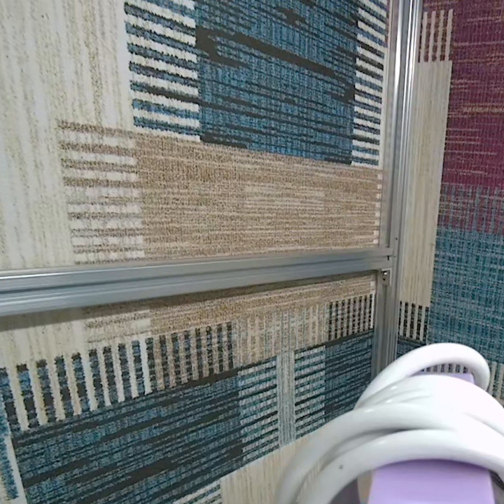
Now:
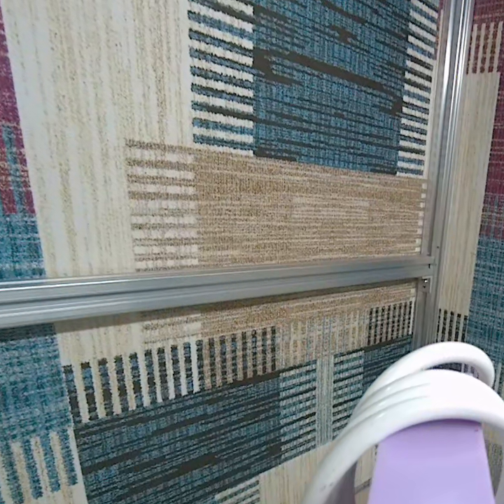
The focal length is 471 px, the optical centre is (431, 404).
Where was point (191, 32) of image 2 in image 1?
[127, 6]
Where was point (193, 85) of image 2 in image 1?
[131, 63]
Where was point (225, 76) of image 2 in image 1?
[166, 55]
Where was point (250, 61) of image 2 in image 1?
[193, 41]
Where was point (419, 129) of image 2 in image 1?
[373, 117]
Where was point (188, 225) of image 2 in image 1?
[132, 215]
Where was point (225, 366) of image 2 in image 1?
[178, 365]
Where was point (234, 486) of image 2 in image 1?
[194, 492]
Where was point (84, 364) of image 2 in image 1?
[20, 366]
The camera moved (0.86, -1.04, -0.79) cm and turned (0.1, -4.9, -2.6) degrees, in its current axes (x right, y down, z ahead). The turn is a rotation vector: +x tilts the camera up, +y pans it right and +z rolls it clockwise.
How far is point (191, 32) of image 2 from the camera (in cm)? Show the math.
Same point in image 1: (127, 6)
Lens distortion: small, but non-square pixels can throw off triangulation
Depth: about 43.0 cm
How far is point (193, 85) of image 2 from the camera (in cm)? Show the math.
Same point in image 1: (131, 63)
Lens distortion: small, but non-square pixels can throw off triangulation
Depth: about 44.5 cm
